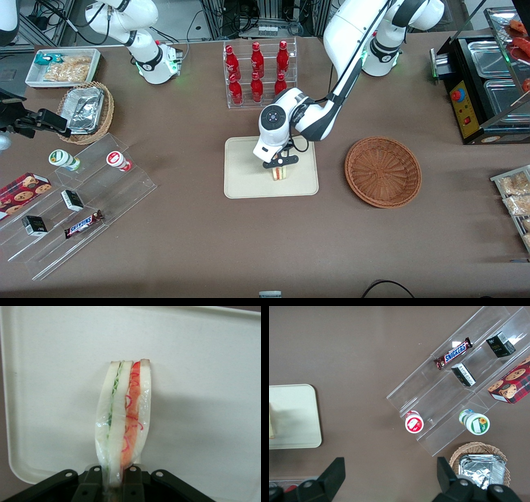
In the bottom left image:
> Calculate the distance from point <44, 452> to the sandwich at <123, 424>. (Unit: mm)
Somewhere around 166 mm.
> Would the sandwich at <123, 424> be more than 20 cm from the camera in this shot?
No
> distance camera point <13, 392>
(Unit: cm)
21.2 cm, roughly.
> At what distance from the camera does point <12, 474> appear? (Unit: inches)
9.8 in or so.
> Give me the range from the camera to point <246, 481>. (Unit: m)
Roughly 0.231 m from the viewpoint.
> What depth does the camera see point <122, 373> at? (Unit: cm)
Maybe 17.5 cm.
